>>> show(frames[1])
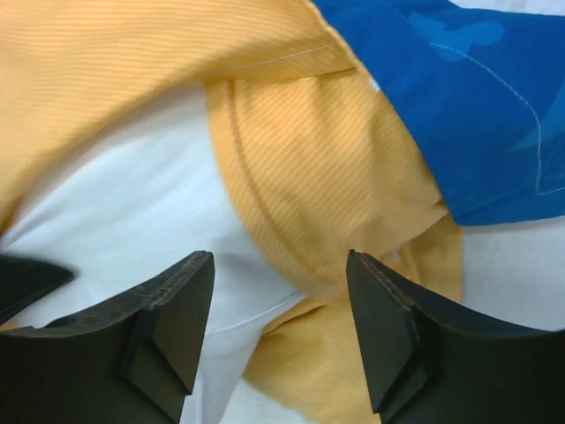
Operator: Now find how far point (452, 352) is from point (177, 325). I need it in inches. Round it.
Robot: 3
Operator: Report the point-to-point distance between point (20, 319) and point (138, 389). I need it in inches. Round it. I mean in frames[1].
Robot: 6
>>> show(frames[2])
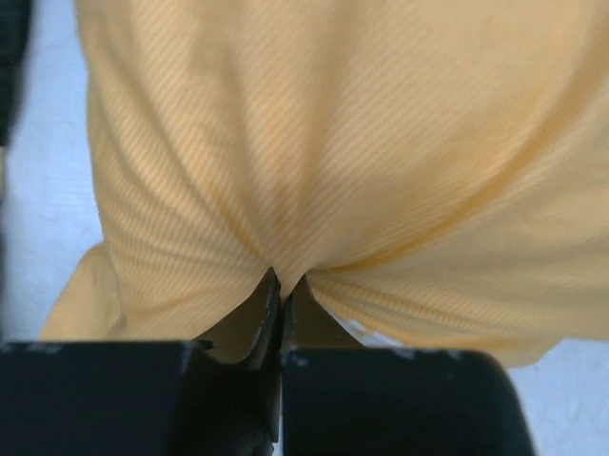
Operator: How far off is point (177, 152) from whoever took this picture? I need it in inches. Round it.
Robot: 6
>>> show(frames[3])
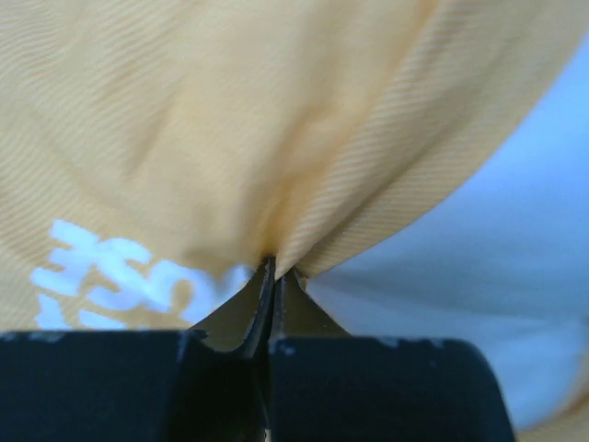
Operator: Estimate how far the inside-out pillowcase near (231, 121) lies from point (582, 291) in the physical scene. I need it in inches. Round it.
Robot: 5
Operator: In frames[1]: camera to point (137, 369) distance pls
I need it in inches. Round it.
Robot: 3
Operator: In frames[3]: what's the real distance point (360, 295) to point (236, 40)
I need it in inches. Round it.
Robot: 4
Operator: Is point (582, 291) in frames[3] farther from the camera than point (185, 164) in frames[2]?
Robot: no
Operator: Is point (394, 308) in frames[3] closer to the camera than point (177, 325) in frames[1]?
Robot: no
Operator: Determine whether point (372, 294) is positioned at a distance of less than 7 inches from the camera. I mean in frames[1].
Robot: yes
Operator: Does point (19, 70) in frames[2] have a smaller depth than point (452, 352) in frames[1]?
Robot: no
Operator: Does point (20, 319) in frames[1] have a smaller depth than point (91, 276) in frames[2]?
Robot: yes
